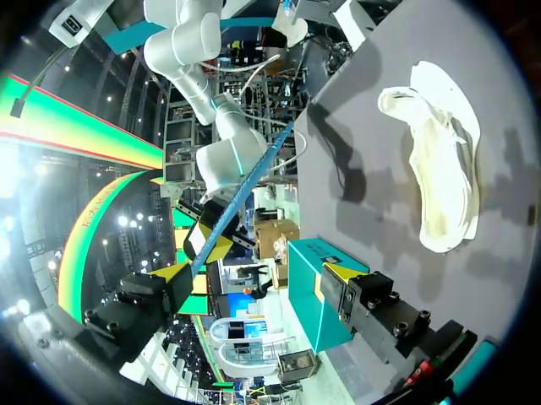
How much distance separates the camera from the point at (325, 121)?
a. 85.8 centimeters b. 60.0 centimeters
b. 60.0 centimeters
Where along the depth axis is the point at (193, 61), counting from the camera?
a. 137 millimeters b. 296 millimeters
b. 296 millimeters
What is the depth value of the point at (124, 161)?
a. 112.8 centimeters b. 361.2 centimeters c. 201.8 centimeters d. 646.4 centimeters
b. 361.2 centimeters
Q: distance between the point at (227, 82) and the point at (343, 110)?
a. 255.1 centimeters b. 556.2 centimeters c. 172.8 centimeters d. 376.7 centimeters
a. 255.1 centimeters
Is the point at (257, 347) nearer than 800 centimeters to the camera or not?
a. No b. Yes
b. Yes
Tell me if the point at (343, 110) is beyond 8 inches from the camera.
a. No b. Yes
b. Yes
